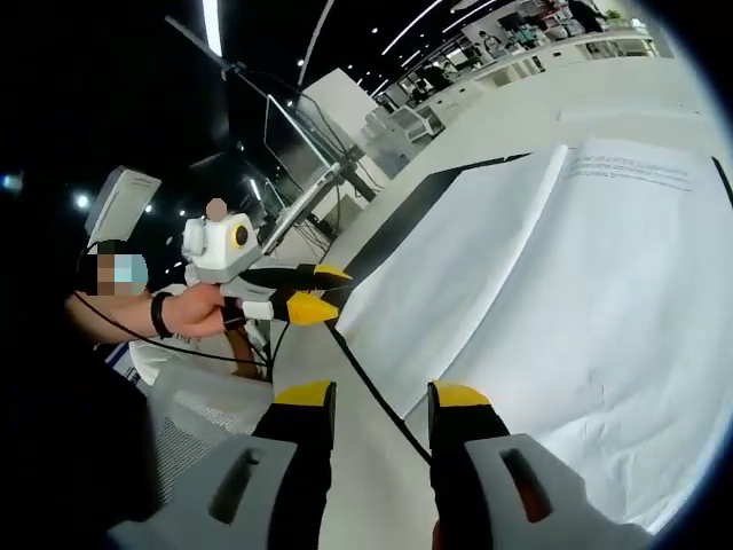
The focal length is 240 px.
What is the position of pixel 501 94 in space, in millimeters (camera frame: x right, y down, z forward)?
(417, -617, 545)

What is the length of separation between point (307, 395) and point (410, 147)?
366.6 cm

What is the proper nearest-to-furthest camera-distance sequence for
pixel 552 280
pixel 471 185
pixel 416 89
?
pixel 552 280
pixel 471 185
pixel 416 89

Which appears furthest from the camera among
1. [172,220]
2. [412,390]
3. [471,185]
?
[172,220]

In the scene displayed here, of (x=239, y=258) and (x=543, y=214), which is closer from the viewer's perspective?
(x=543, y=214)

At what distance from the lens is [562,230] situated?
127 mm

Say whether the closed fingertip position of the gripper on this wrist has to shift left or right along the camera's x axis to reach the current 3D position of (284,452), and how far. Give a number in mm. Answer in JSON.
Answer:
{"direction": "left", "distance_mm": 30}

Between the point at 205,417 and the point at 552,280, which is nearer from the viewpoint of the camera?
the point at 552,280

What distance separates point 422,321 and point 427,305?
15 mm

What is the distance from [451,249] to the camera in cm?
22.0

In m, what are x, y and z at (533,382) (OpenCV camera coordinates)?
(0.075, 0.049, 0.090)

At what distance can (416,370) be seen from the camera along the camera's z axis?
0.151m

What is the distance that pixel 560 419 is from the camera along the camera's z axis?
6.7 cm

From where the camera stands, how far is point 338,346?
256 mm

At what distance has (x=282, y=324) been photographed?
44.9cm

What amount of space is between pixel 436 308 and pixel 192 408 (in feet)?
0.972

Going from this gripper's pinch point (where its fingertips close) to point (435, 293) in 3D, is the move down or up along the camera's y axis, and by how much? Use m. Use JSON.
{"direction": "up", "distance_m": 0.050}

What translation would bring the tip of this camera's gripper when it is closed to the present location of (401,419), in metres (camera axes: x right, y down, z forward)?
(0.013, 0.031, 0.015)

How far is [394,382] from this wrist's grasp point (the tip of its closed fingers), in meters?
0.034

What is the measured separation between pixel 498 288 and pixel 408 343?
7.7cm

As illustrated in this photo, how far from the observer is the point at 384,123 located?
3.081m

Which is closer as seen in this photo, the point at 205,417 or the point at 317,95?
the point at 205,417

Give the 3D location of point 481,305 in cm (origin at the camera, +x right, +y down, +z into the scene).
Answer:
(7.0, 1.7, 14.8)

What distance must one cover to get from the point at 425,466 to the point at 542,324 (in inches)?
4.01

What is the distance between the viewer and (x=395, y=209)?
0.424 meters

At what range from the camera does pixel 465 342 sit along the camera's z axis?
5.46 inches

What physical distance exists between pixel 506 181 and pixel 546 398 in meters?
0.225
